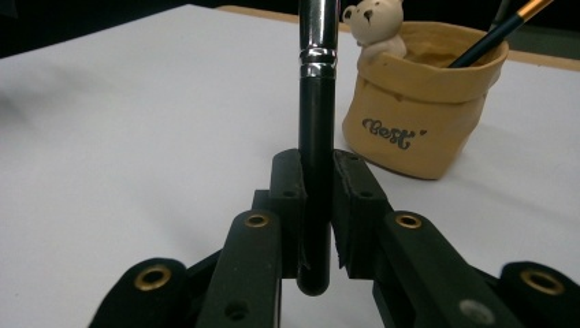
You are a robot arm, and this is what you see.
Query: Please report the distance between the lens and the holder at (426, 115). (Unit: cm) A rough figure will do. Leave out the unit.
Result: 16
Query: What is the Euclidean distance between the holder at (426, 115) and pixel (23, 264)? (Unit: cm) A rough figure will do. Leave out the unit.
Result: 24
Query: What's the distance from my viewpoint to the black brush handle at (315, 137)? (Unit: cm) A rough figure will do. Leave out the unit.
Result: 9
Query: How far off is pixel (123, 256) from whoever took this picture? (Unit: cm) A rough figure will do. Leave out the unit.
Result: 17
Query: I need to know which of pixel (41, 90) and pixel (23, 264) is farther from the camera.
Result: pixel (41, 90)
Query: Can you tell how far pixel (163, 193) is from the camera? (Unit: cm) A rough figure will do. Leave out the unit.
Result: 20
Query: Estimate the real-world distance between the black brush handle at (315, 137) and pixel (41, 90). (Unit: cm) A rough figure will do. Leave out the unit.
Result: 39
